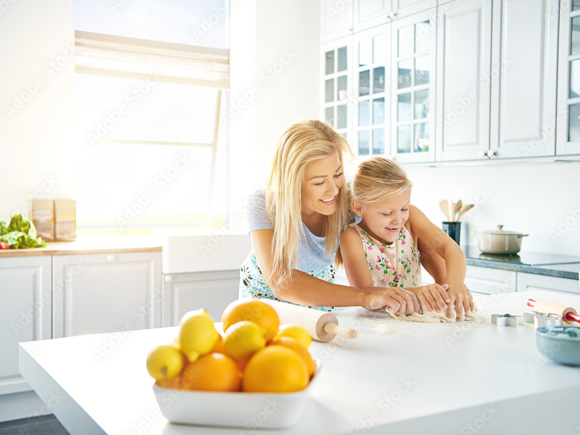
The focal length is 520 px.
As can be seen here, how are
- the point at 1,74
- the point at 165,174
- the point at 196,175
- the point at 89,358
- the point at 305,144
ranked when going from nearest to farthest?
1. the point at 89,358
2. the point at 305,144
3. the point at 1,74
4. the point at 165,174
5. the point at 196,175

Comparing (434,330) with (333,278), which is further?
(333,278)

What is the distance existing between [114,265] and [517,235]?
2191 millimetres

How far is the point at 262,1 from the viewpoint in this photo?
3903 millimetres

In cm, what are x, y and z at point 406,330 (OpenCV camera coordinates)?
(27, 26, 119)

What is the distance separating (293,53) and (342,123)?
2.68 ft

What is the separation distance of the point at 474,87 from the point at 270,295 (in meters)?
1.75

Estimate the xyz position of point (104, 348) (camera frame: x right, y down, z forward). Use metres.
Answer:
(-0.38, 0.27, 1.06)

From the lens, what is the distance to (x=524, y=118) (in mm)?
2452

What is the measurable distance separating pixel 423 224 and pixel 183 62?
2.81m

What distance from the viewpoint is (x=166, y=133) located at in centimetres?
818

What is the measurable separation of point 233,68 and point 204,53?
0.24 meters

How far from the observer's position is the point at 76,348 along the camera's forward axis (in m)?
1.07

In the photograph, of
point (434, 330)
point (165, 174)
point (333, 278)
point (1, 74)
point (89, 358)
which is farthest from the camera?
point (165, 174)

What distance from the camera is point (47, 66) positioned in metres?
3.35

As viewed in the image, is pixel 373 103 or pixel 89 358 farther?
pixel 373 103

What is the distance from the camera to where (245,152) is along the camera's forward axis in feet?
13.3

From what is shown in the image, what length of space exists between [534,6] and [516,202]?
102 centimetres

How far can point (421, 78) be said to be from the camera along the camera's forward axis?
3.00 metres

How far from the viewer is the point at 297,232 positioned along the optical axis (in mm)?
1425

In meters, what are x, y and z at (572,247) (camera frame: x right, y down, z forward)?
(1.43, 0.15, 2.62)

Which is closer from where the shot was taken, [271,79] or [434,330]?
[434,330]

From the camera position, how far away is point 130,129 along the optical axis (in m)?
7.17
